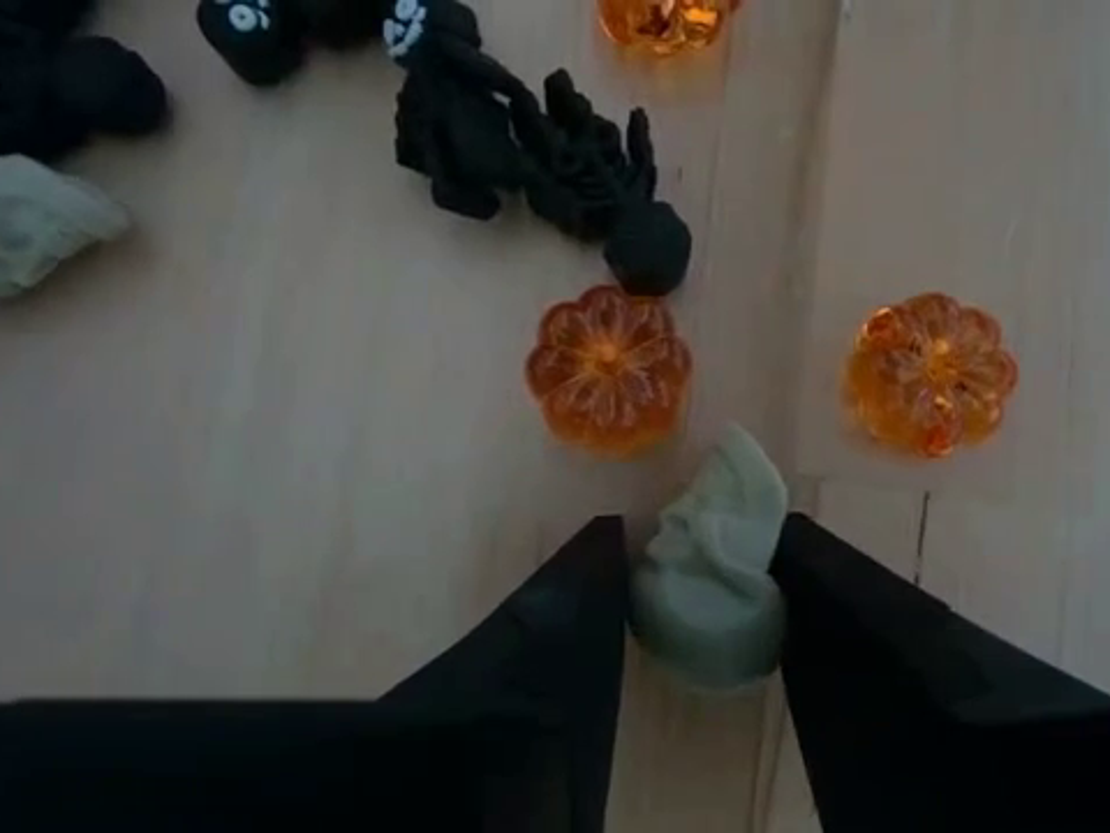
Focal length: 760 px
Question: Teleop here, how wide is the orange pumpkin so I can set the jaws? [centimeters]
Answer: About 2.2cm.

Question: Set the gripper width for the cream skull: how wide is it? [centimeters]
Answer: About 1.6cm.

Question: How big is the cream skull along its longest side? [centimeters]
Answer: About 3.1cm.

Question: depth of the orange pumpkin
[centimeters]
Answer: About 10.8cm.

